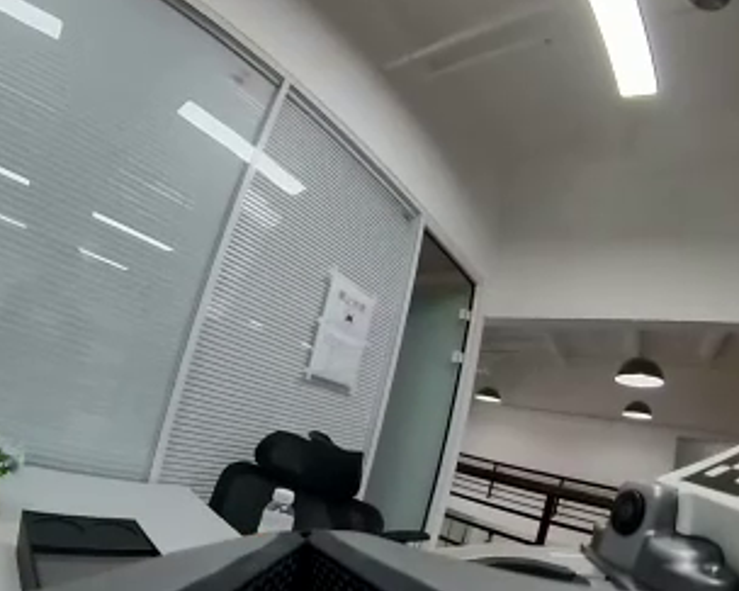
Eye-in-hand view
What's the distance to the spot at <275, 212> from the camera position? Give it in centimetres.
143.8 cm.
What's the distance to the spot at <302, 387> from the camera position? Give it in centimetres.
148.9 cm.
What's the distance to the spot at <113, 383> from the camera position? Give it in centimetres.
89.9 cm.
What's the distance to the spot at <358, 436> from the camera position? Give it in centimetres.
175.7 cm.
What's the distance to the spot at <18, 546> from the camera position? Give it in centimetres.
32.3 cm.
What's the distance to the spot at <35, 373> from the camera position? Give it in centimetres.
72.9 cm.
